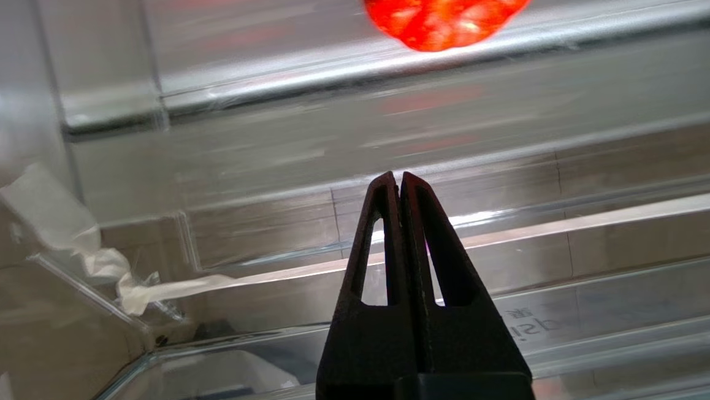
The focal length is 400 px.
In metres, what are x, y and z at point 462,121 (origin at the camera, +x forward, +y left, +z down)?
(0.245, -0.067, -0.049)

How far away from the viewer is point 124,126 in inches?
9.57

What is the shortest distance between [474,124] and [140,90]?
0.202 meters

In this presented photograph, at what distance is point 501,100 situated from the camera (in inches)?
9.75

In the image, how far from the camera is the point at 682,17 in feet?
0.819

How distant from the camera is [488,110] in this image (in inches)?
9.72

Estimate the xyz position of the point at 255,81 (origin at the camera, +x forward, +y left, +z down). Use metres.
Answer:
(0.246, 0.061, -0.073)

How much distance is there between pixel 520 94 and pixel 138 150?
0.237 m

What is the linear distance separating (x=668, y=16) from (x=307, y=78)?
0.770ft

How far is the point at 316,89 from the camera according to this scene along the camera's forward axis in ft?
0.816

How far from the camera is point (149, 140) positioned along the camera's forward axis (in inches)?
9.63

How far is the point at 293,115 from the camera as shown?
248mm

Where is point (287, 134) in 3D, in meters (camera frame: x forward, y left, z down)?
(0.246, 0.042, -0.041)

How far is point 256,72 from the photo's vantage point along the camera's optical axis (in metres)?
0.244

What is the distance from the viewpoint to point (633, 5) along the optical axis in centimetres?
24.6
